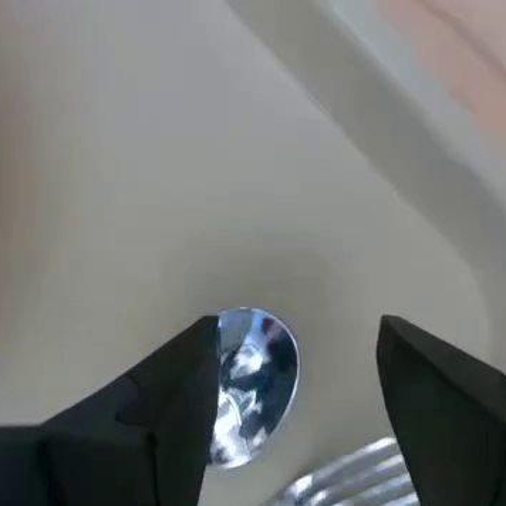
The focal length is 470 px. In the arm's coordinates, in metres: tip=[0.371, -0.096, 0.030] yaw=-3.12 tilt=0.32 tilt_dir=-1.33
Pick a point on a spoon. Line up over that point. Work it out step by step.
Spoon: at (249, 383)
Spot straight below the gripper: (296, 317)
Error right in the image ≈ -0.013 m
Error up in the image ≈ -0.019 m
Image right, in the arm's axes = (cos(yaw), sin(yaw)) = (cos(-3.12), sin(-3.12)) = (-1.000, -0.022)
Image up, in the arm's axes = (-sin(yaw), cos(yaw)) = (0.022, -1.000)
Move = error right × image right + error up × image up = -0.013 × (-1.000, -0.022) + (-0.019) × (0.022, -1.000) = (0.013, 0.019) m
New position = tip + move = (0.371, -0.096) + (0.013, 0.019) = (0.384, -0.077) m
Length of the move = √(0.013² + 0.019²) = 0.023 m
Lined up already (within 0.02 m)? 0.023 ≥ 0.02, so no
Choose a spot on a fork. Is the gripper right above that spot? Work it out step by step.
Fork: at (354, 476)
Spot straight below the gripper: (296, 317)
Error right in the image ≈ 0.019 m
Error up in the image ≈ -0.049 m
Image right, in the arm's axes = (cos(yaw), sin(yaw)) = (cos(-3.12), sin(-3.12)) = (-1.000, -0.022)
Image up, in the arm's axes = (-sin(yaw), cos(yaw)) = (0.022, -1.000)
Move = error right × image right + error up × image up = 0.019 × (-1.000, -0.022) + (-0.049) × (0.022, -1.000) = (-0.020, 0.049) m
New position = tip + move = (0.371, -0.096) + (-0.020, 0.049) = (0.351, -0.047) m
Length of the move = √((-0.020)² + 0.049²) = 0.053 m
Lined up (within 0.02 m)? 0.053 ≥ 0.02, so no
